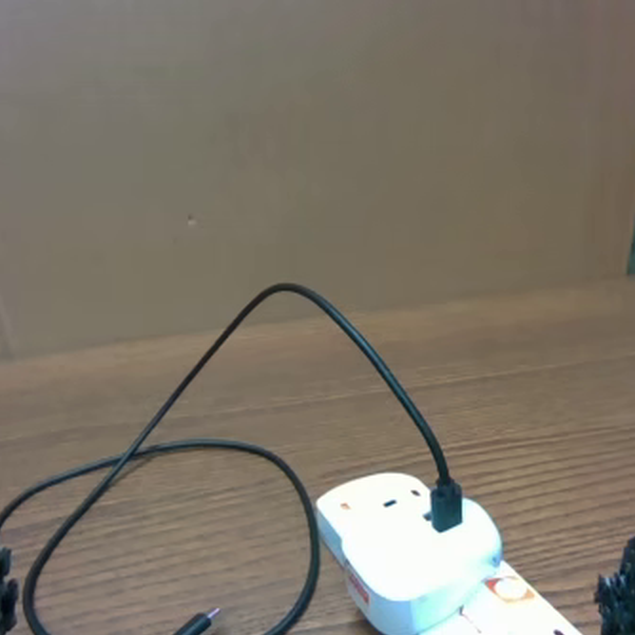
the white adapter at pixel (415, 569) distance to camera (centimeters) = 25.7
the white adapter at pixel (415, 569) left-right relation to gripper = right
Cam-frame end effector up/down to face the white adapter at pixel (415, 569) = down
